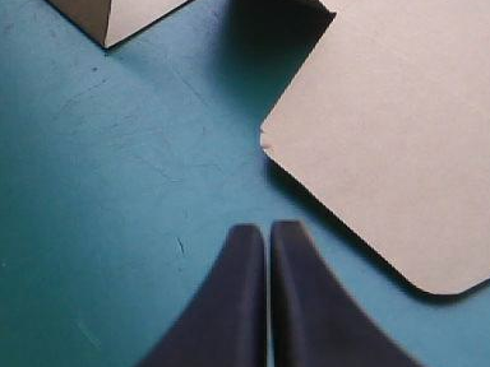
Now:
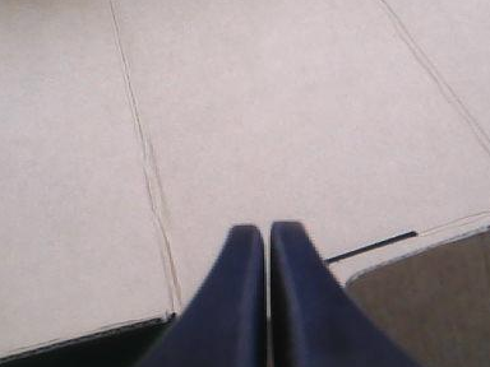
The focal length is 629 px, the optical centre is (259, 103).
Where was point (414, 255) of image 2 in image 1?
moved
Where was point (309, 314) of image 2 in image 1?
on the gripper
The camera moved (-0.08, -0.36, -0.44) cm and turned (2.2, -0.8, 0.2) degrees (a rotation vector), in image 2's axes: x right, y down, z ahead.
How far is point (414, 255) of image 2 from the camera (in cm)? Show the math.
Same point in image 1: it moved, so can't triangulate
Depth by eye ≈ 19.4 cm
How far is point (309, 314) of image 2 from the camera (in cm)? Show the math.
Same point in image 1: it moves with the camera, so can't triangulate
Depth by eye ≈ 8.4 cm
